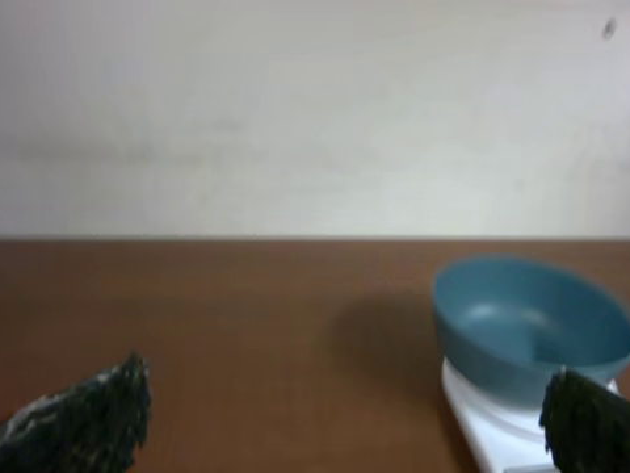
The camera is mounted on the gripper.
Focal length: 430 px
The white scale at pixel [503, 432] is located 29.3 centimeters from the end effector's fingertips.
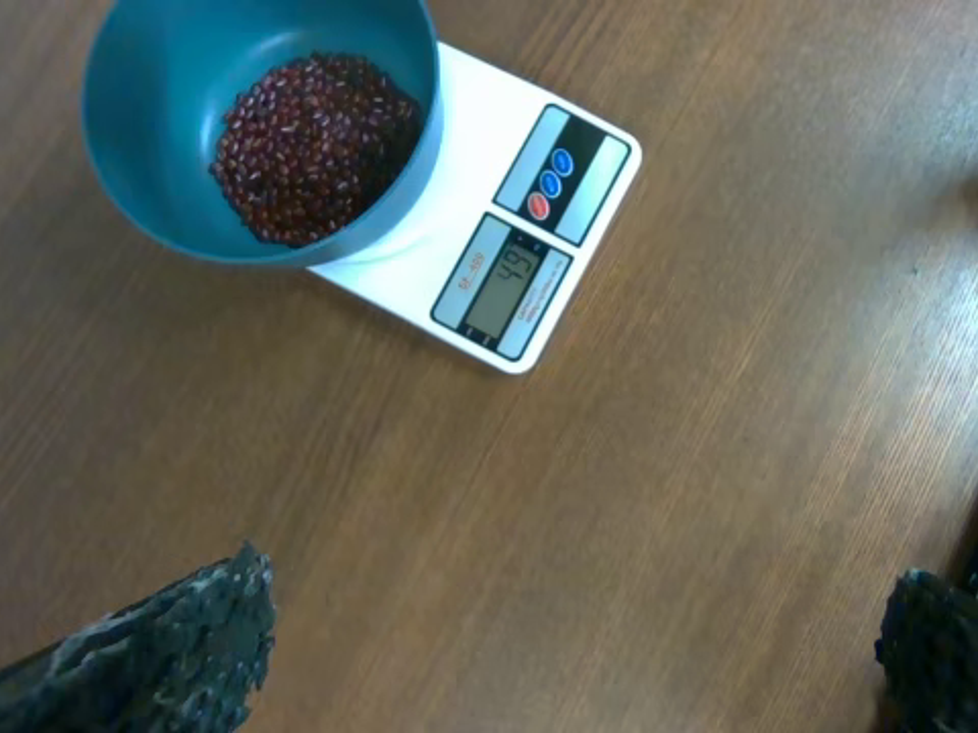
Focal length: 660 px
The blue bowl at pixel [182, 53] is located 37.4 centimeters from the end effector's fingertips.
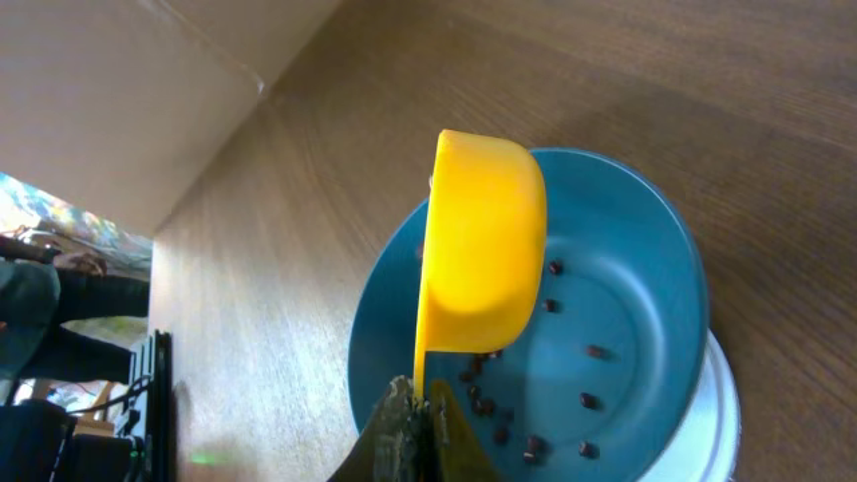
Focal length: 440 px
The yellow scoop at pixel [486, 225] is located 4.1 centimeters from the end effector's fingertips.
